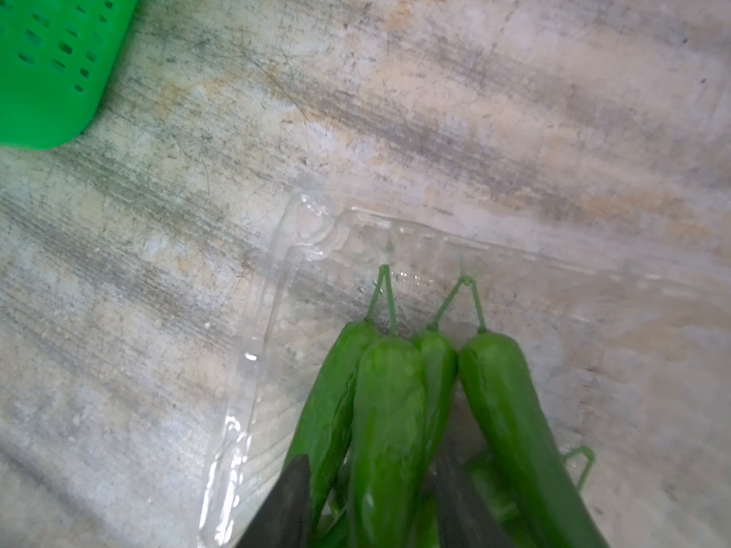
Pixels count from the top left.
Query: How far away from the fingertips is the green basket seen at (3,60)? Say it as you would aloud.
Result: nineteen centimetres
